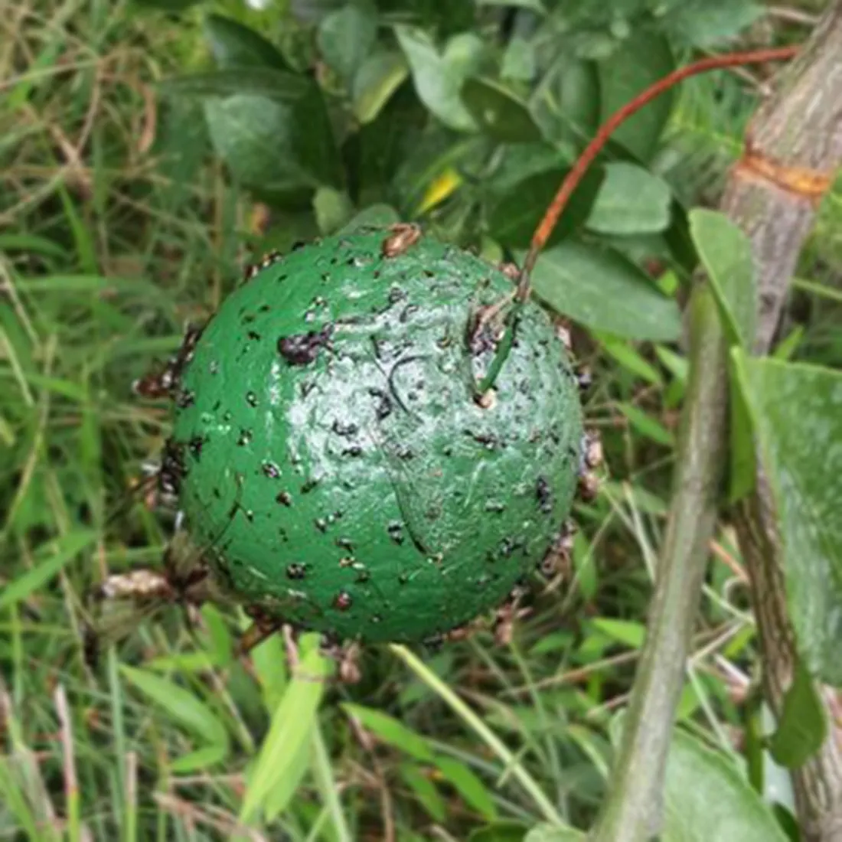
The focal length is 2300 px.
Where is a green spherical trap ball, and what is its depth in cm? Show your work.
Location: (376, 438)
Edges: (200, 337), (550, 543)
Apparent span = √((550 − 200)² + (543 − 337)²) = 406 px
Physical span ≈ 8.5 cm
Depth = focal length × physical span / apparent span = 2300 × 8.5 / 406 = 48.2 cm
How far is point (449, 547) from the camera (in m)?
0.480
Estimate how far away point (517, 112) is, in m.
0.640
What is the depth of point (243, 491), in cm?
48.2
